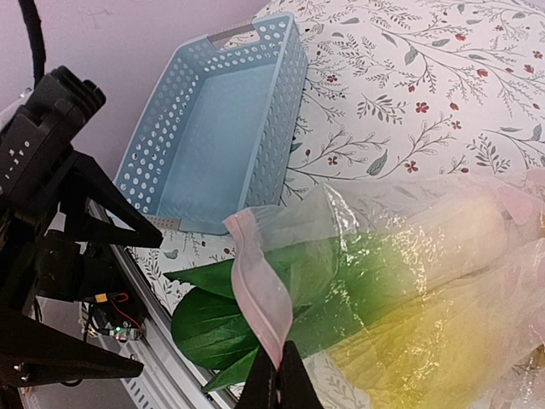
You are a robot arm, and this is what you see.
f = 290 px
What is the Euclidean distance between pixel <235, 37> and pixel <312, 112>? Report lengths in cm. Answer in a sentence.
Between pixel <235, 37> and pixel <312, 112>, the distance is 27.9 centimetres.
Of pixel <115, 294> and pixel <235, 37>, which is a longer way from the camera? Answer in a sentence.
Comparing how far pixel <115, 294> and pixel <235, 37> are from the camera, the farther is pixel <235, 37>.
For this image, determine the depth of pixel <312, 112>. Report lengths in cm. Answer in a sentence.
Along the camera's viewing axis, pixel <312, 112> is 35.3 centimetres out.
Depth of pixel <489, 100> from the viewer? Report lengths in cm. Answer in a sentence.
The depth of pixel <489, 100> is 25.9 centimetres.
